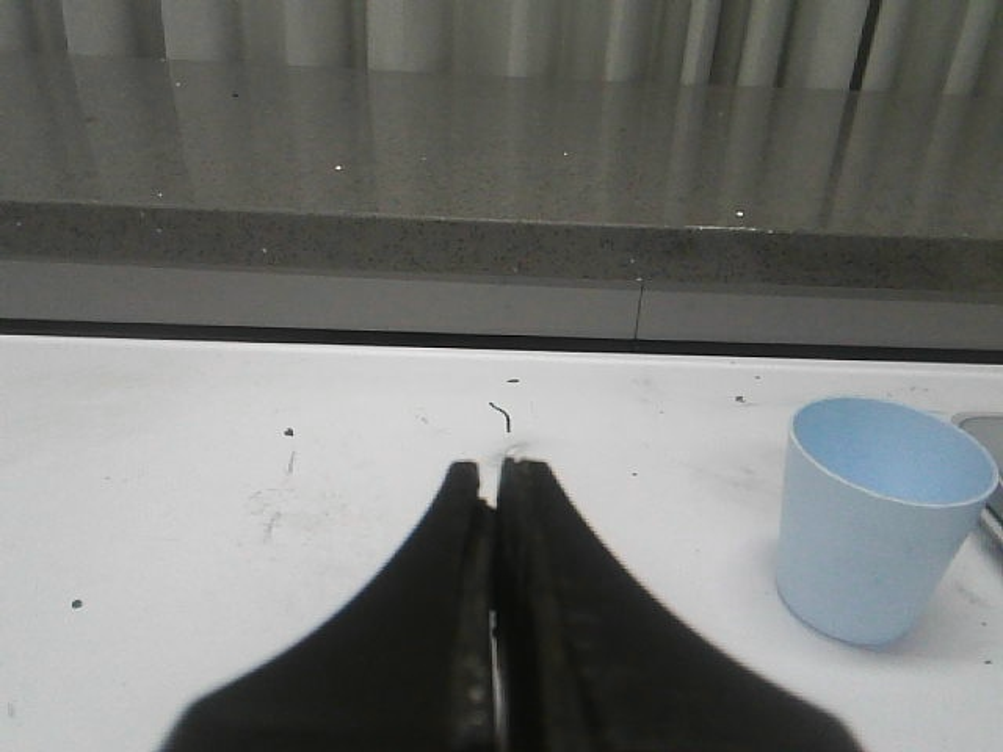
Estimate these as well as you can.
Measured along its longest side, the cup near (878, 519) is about 103 mm.
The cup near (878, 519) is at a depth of 287 mm.
